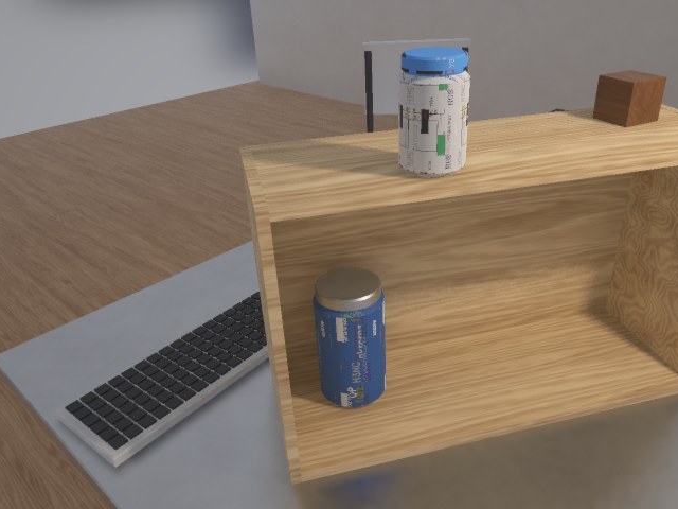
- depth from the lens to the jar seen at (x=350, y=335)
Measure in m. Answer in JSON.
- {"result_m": 0.629}
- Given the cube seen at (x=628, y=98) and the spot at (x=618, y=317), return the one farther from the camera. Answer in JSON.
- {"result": "spot at (x=618, y=317)"}
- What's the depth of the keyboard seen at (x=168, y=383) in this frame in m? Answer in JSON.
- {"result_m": 0.737}
